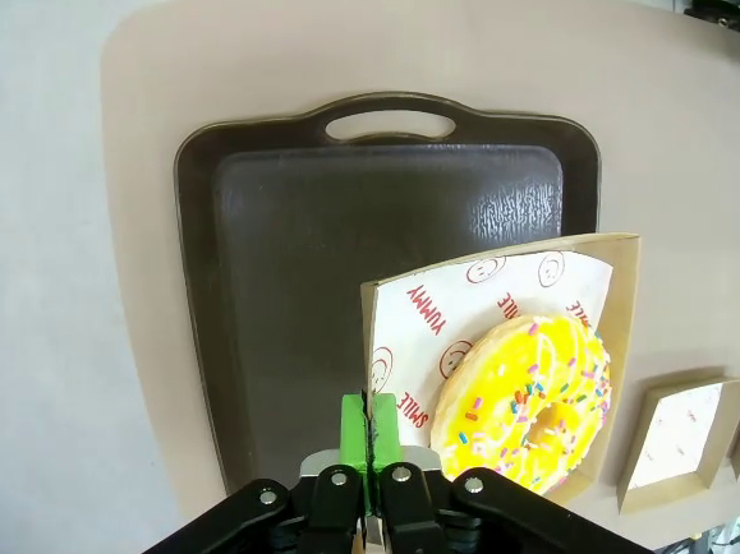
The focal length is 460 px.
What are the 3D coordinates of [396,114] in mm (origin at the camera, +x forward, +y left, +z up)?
(292, -18, 107)

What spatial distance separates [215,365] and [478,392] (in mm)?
232

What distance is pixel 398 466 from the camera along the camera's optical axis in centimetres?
10.6

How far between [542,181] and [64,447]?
176.7 cm

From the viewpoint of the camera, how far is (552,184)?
0.31m

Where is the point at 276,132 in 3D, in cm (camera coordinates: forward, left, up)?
(28.5, 6.0, 9.4)

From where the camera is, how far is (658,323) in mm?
347

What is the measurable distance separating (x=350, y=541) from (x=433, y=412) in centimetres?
9.3

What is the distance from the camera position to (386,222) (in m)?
0.32

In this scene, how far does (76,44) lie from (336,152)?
1226mm

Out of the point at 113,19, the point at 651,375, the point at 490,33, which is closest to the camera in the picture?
the point at 490,33

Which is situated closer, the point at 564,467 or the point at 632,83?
the point at 564,467

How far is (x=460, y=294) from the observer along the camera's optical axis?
158 mm

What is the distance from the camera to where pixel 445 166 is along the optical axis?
1.008ft

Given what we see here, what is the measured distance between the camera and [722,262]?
1.094 feet

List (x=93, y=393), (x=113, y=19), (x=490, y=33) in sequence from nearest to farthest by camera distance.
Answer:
(x=490, y=33) < (x=113, y=19) < (x=93, y=393)

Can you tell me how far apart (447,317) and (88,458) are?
172.0 cm

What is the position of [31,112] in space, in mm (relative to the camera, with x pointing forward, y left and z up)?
(1060, 1014, 497)

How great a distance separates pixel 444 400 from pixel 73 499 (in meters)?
1.94

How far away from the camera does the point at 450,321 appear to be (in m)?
0.16

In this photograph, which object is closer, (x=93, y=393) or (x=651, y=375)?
(x=651, y=375)

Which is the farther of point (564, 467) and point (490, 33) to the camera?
point (490, 33)

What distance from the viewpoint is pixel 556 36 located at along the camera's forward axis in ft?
0.93
